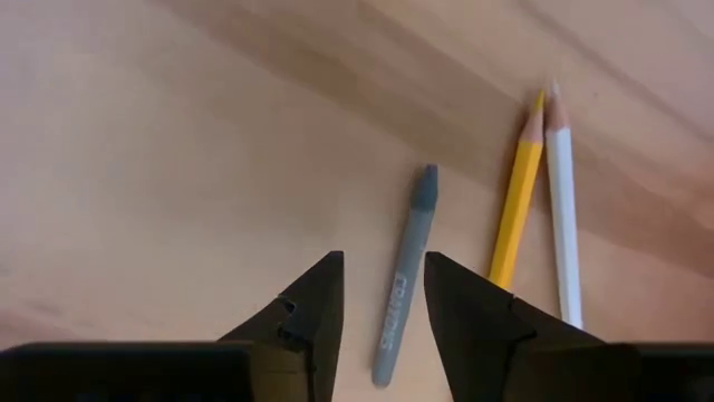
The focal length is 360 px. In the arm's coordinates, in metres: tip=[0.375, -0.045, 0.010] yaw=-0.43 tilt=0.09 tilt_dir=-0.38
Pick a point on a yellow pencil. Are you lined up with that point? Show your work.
Yellow pencil: at (529, 151)
Going straight down, the gripper lands at: (380, 240)
Error right in the picture ≈ 0.046 m
Error up in the picture ≈ 0.031 m
Picture right, in the arm's axes = (cos(yaw), sin(yaw)) = (cos(-0.43), sin(-0.43)) = (0.909, -0.417)
Picture up, in the arm's axes = (-sin(yaw), cos(yaw)) = (0.417, 0.909)
Move = error right * picture right + error up * picture up = 0.046 * (0.909, -0.417) + 0.031 * (0.417, 0.909) = (0.055, 0.009) m
Target = tip + move = (0.375, -0.045) + (0.055, 0.009) = (0.430, -0.036) m
Distance to move = sqrt(0.055^2 + 0.009^2) = 0.056 m
Lined up (within 0.02 m)? 0.056 >= 0.02, so no
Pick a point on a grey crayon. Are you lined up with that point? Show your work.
Grey crayon: at (422, 204)
Going straight down, the gripper lands at: (380, 240)
Error right in the picture ≈ 0.013 m
Error up in the picture ≈ 0.014 m
Picture right, in the arm's axes = (cos(yaw), sin(yaw)) = (cos(-0.43), sin(-0.43)) = (0.909, -0.417)
Picture up, in the arm's axes = (-sin(yaw), cos(yaw)) = (0.417, 0.909)
Move = error right * picture right + error up * picture up = 0.013 * (0.909, -0.417) + 0.014 * (0.417, 0.909) = (0.018, 0.007) m
Target = tip + move = (0.375, -0.045) + (0.018, 0.007) = (0.393, -0.038) m
Distance to move = sqrt(0.018^2 + 0.007^2) = 0.019 m
Lined up (within 0.02 m)? 0.019 < 0.02, so yes
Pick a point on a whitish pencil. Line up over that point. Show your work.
Whitish pencil: at (559, 151)
Going straight down, the gripper lands at: (380, 240)
Error right in the picture ≈ 0.057 m
Error up in the picture ≈ 0.032 m
Picture right, in the arm's axes = (cos(yaw), sin(yaw)) = (cos(-0.43), sin(-0.43)) = (0.909, -0.417)
Picture up, in the arm's axes = (-sin(yaw), cos(yaw)) = (0.417, 0.909)
Move = error right * picture right + error up * picture up = 0.057 * (0.909, -0.417) + 0.032 * (0.417, 0.909) = (0.065, 0.005) m
Target = tip + move = (0.375, -0.045) + (0.065, 0.005) = (0.440, -0.040) m
Distance to move = sqrt(0.065^2 + 0.005^2) = 0.065 m
Lined up before moving (within 0.02 m)? 0.065 >= 0.02, so no
